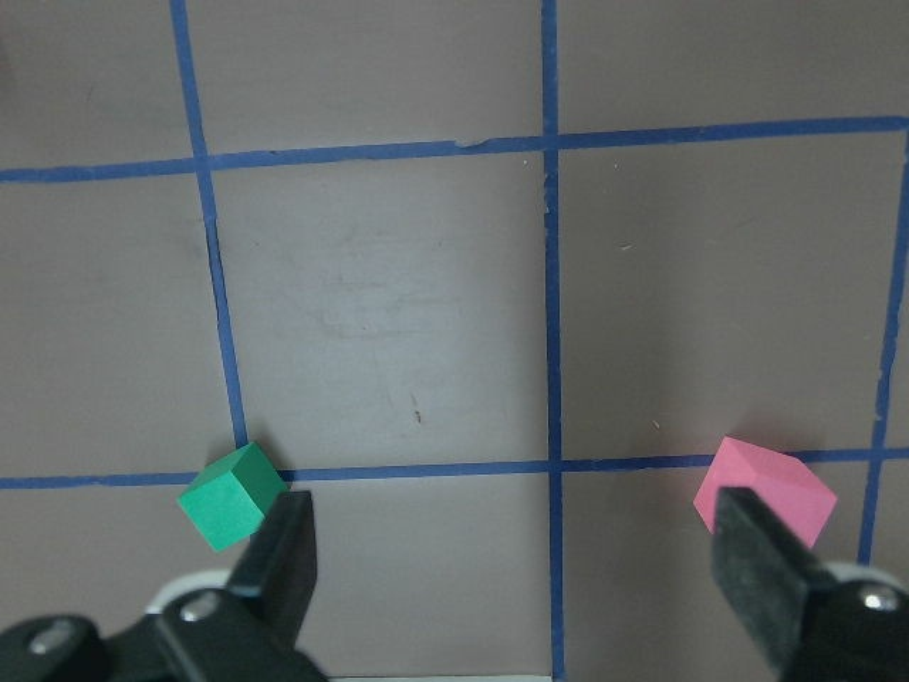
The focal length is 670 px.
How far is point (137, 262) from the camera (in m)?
0.476
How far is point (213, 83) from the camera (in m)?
0.443
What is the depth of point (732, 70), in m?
0.430
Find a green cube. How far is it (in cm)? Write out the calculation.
Position in the image: (229, 492)
Opposite edges: (194, 524), (276, 468)
Span in the image = √((276 − 194)² + (524 − 468)²) = 99 px
Actual span ≈ 6.9 cm
Distance from the camera = focal length × actual span / span in the image = 670 × 6.9 / 99 = 46.7 cm
